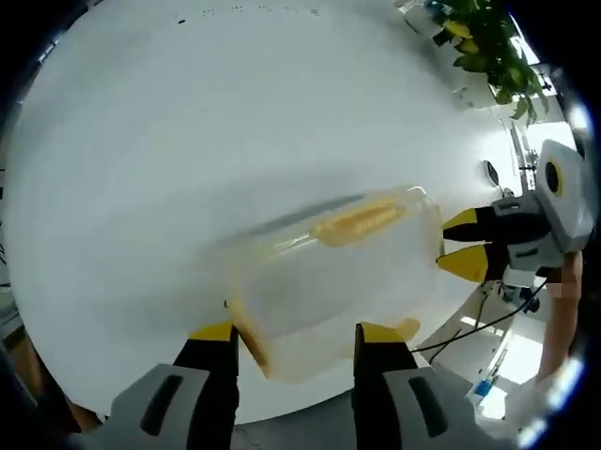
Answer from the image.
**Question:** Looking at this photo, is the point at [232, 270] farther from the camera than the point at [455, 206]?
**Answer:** No.

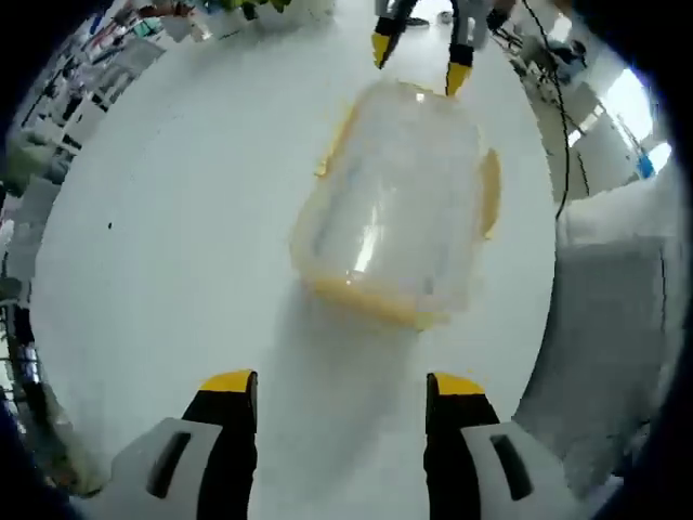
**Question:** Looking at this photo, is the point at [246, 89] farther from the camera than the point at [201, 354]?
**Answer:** Yes.

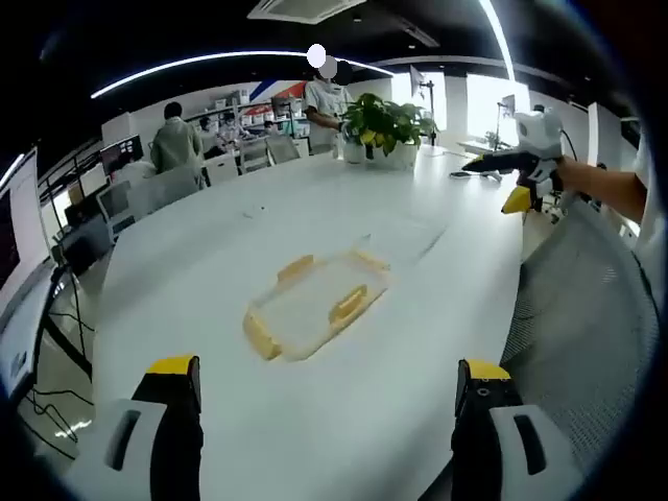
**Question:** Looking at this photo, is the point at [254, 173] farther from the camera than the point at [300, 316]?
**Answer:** Yes.

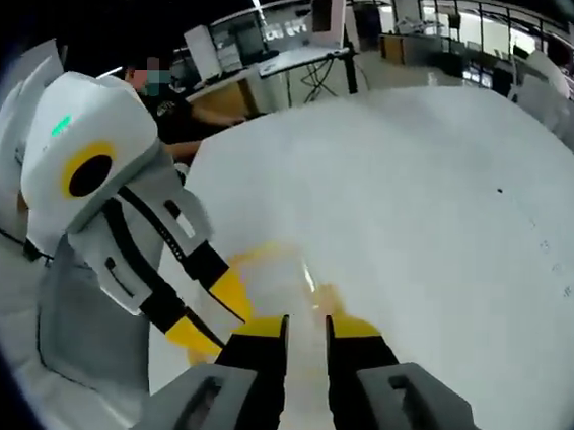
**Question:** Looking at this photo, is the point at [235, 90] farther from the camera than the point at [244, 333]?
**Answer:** Yes.

